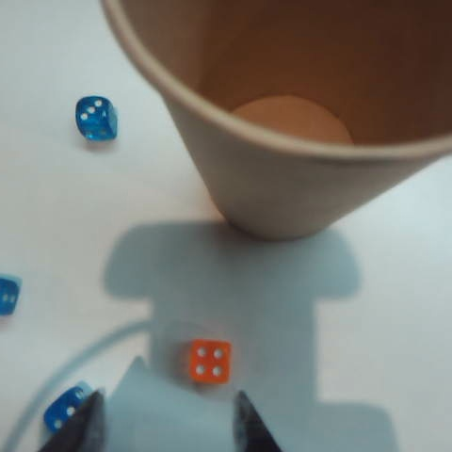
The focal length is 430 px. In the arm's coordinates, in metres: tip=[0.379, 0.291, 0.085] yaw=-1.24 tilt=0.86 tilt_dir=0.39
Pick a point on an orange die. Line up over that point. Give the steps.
Orange die: at (210, 360)
Spot straight below the gripper: (189, 383)
Error right in the picture ≈ 0.008 m
Error up in the picture ≈ 0.007 m
Picture right, in the arm's axes = (cos(yaw), sin(yaw)) = (cos(-1.24), sin(-1.24)) = (0.325, -0.946)
Picture up, in the arm's axes = (-sin(yaw), cos(yaw)) = (0.946, 0.325)
Move = error right × picture right + error up × picture up = 0.008 × (0.325, -0.946) + 0.007 × (0.946, 0.325) = (0.009, -0.005) m
New position = tip + move = (0.379, 0.291) + (0.009, -0.005) = (0.388, 0.286) m
Length of the move = √(0.009² + (-0.005)²) = 0.010 m
Lined up to begin with (within 0.02 m)? 0.010 < 0.02, so yes
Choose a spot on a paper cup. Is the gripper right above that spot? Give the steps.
Paper cup: at (298, 123)
Spot straight below the gripper: (189, 383)
Error right in the picture ≈ 0.036 m
Error up in the picture ≈ 0.086 m
Picture right, in the arm's axes = (cos(yaw), sin(yaw)) = (cos(-1.24), sin(-1.24)) = (0.325, -0.946)
Picture up, in the arm's axes = (-sin(yaw), cos(yaw)) = (0.946, 0.325)
Move = error right × picture right + error up × picture up = 0.036 × (0.325, -0.946) + 0.086 × (0.946, 0.325) = (0.093, -0.006) m
New position = tip + move = (0.379, 0.291) + (0.093, -0.006) = (0.472, 0.285) m
Length of the move = √(0.093² + (-0.006)²) = 0.093 m
Lined up (within 0.02 m)? 0.093 ≥ 0.02, so no
